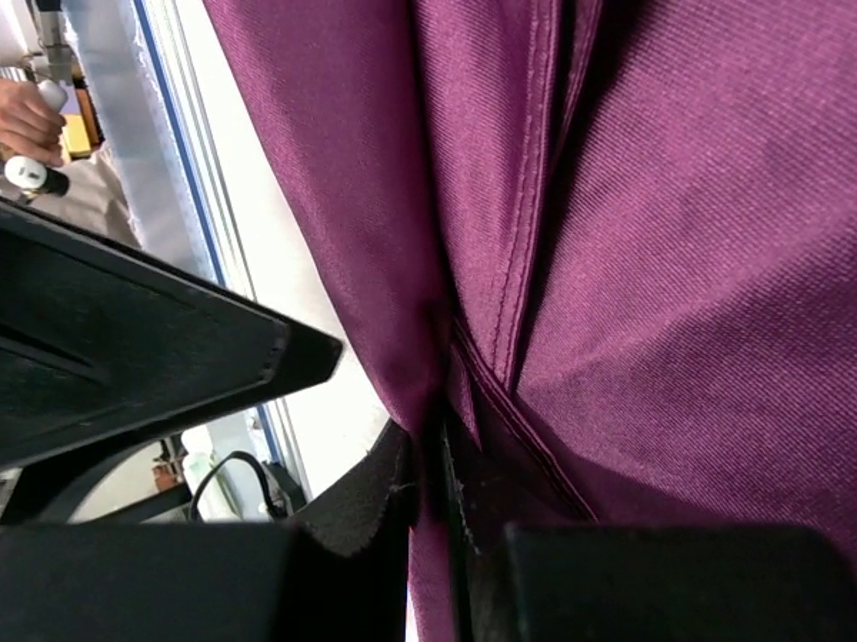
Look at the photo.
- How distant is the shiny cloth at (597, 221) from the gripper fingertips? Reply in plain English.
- Distance from the claw tips to the shiny cloth at (597, 221) is estimated at 79 mm.
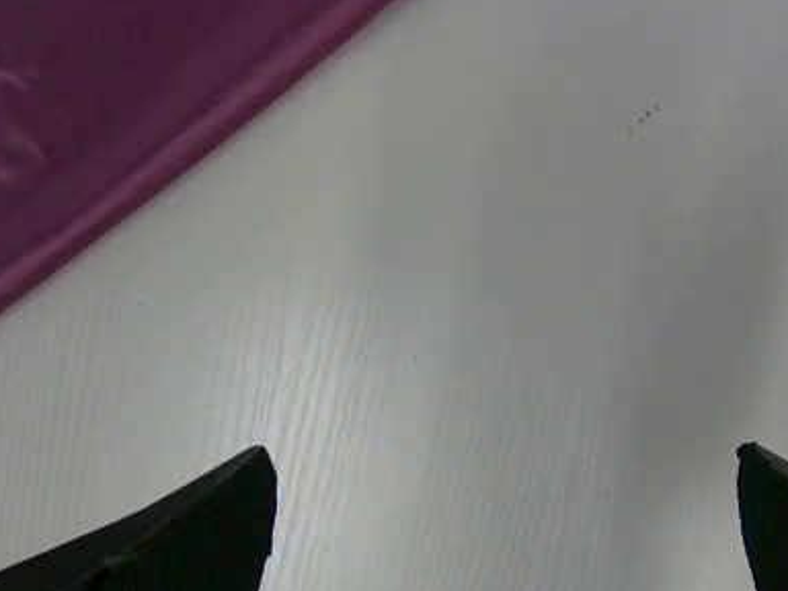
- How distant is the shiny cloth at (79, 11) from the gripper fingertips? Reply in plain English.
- Distance from the claw tips to the shiny cloth at (79, 11) is estimated at 267 mm.
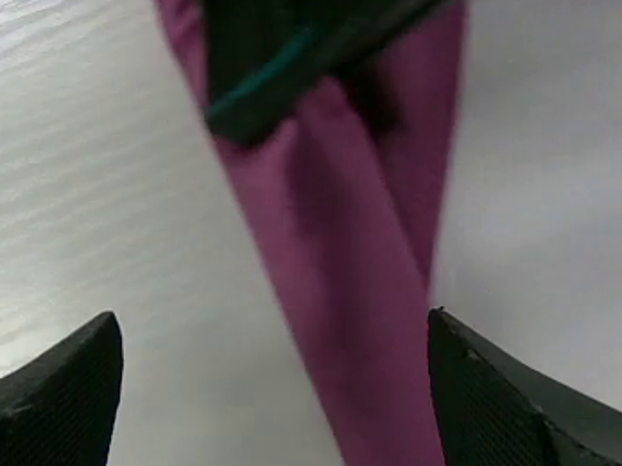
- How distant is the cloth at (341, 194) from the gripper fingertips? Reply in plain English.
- Distance from the claw tips to the cloth at (341, 194) is estimated at 54 mm.
